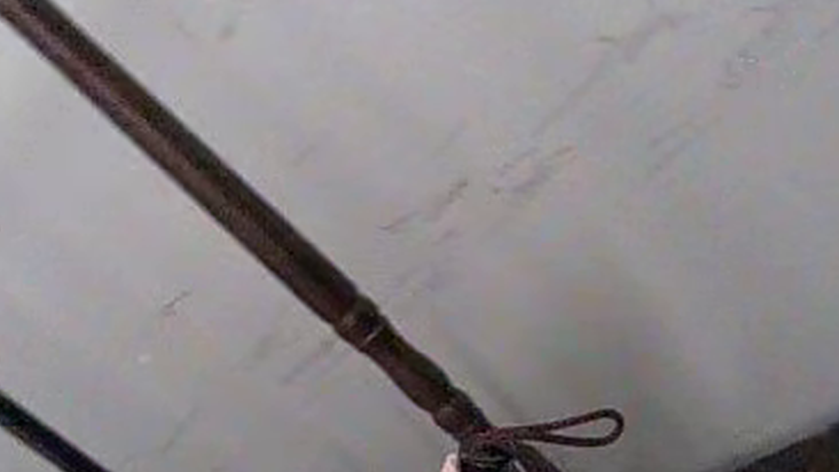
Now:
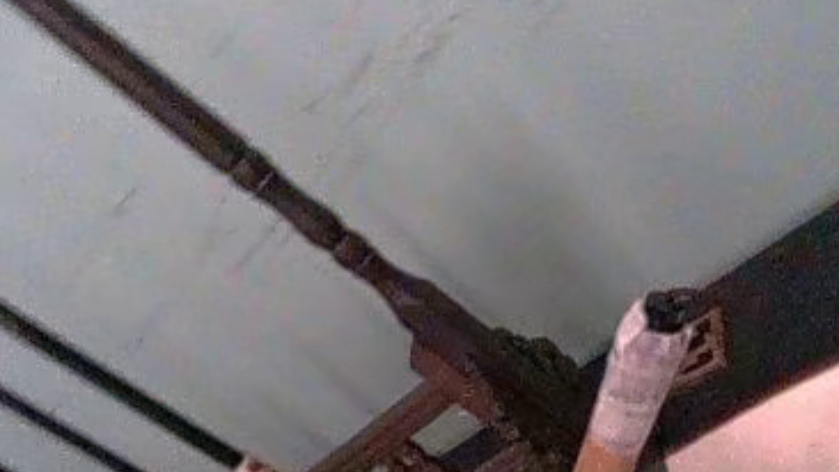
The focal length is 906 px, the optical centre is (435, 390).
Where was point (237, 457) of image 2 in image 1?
out of view
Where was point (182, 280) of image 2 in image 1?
[225, 386]
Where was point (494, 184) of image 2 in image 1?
[579, 321]
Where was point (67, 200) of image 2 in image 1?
[113, 294]
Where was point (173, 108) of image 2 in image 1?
[280, 251]
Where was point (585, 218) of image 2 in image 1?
[672, 363]
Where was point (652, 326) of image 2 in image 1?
moved
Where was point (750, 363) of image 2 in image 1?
out of view
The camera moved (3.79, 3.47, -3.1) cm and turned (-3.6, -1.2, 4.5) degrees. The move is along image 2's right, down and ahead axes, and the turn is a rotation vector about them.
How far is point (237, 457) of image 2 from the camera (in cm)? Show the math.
In image 1: out of view, so can't triangulate
Estimated depth ≈ 34.6 cm
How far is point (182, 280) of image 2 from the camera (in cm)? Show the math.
In image 1: (225, 386)
Lens distortion: small
Corrected for the turn = (225, 386) rotated by (3.6, 1.2, -4.5) degrees = (243, 345)
Parallax in y = 345 − 280 = 65 px
Pixels from centre = 345 − 390 = -45 px
Depth = (focal length × move down − pixels from centre × move ahead) ÷ parallax = (906 × 3.47 − (-45) × (-3.1)) ÷ 65 = (3143.82 − 139.5) ÷ 65 = 3004.32 ÷ 65 = 46.2 cm
